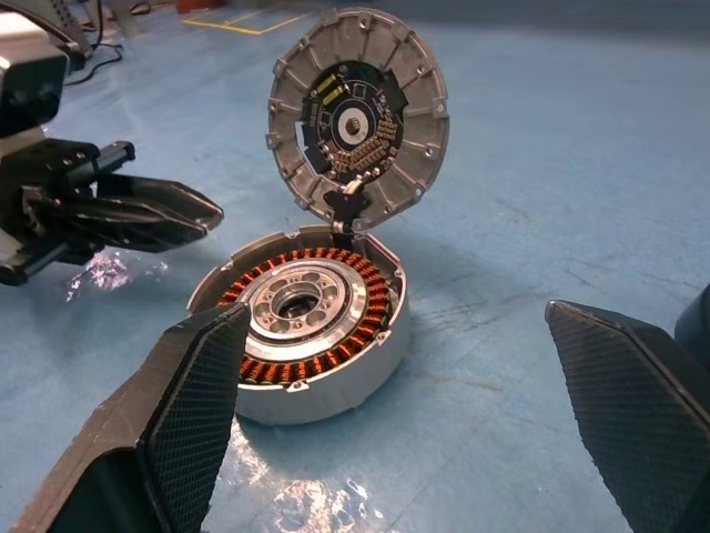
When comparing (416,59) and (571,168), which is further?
(571,168)

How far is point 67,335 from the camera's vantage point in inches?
9.38

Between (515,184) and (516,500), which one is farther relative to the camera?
(515,184)

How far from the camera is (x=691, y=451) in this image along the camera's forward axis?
0.199 feet

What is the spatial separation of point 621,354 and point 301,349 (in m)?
0.114

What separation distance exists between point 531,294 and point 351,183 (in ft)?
0.325

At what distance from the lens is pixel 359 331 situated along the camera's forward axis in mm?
172

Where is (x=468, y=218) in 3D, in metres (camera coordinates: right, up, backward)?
(0.069, 0.030, -0.254)

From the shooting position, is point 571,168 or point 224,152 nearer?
point 571,168

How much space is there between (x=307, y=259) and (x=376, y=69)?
3.49 inches

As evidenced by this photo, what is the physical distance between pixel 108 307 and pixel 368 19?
0.674 feet

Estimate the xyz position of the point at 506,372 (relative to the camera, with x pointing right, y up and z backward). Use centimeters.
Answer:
(6.4, -4.2, -17.7)

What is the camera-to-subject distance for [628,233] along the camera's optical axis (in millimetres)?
222

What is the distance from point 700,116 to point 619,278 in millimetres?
180

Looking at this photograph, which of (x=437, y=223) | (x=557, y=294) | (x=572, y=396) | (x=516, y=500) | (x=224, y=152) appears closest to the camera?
(x=572, y=396)

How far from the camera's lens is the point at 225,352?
88mm

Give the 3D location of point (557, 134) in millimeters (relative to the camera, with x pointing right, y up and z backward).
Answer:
(146, 95, -305)

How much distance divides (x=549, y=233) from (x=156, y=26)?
3.139 feet

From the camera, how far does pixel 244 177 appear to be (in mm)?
340

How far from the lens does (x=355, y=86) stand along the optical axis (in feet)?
0.627

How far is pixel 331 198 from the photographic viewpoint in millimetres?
209

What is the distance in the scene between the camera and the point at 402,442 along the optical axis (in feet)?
0.537

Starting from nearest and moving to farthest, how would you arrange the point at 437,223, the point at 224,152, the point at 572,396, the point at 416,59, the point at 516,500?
the point at 572,396
the point at 516,500
the point at 416,59
the point at 437,223
the point at 224,152
